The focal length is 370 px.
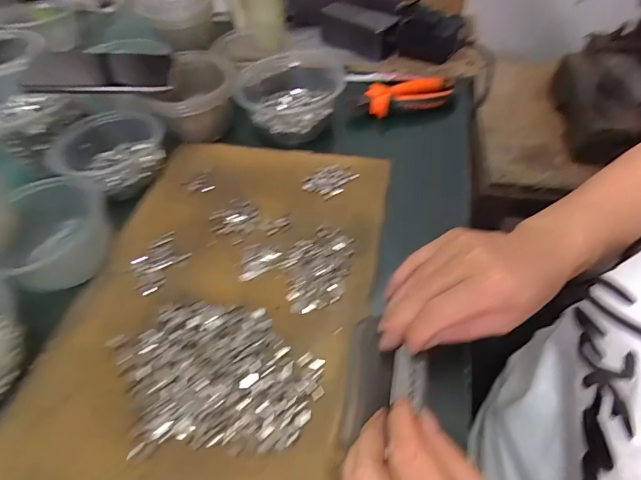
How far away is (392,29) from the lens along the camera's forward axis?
536 millimetres

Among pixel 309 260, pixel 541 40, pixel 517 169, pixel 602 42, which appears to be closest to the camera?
pixel 309 260

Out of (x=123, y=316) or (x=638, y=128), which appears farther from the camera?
(x=638, y=128)

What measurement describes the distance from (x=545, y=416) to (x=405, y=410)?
122 millimetres

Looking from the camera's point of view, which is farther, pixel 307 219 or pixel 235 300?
pixel 307 219

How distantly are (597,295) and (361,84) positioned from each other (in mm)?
423

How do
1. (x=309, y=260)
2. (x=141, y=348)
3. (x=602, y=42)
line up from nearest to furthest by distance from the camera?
(x=141, y=348), (x=309, y=260), (x=602, y=42)

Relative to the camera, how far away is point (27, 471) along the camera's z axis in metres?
0.252

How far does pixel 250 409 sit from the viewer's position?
267 mm

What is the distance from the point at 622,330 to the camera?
211 millimetres

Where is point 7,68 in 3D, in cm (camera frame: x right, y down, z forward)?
(-40.6, -22.3, 47.9)

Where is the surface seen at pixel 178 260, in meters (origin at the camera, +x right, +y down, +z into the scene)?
(-0.138, 0.020, 0.358)

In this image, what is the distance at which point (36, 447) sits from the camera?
26.1 cm

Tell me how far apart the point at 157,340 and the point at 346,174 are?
0.833 ft

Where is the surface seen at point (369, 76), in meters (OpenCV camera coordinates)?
(0.073, -0.245, 0.551)

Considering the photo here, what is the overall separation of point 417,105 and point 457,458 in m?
0.412

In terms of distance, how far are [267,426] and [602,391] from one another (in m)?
0.213

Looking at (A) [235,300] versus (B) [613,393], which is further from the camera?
(A) [235,300]

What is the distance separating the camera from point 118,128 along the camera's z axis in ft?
1.503

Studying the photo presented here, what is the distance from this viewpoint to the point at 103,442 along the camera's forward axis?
26.3 cm

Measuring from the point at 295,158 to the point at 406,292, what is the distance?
230 mm

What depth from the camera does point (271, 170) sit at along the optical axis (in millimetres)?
430

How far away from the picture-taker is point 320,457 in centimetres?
25.0
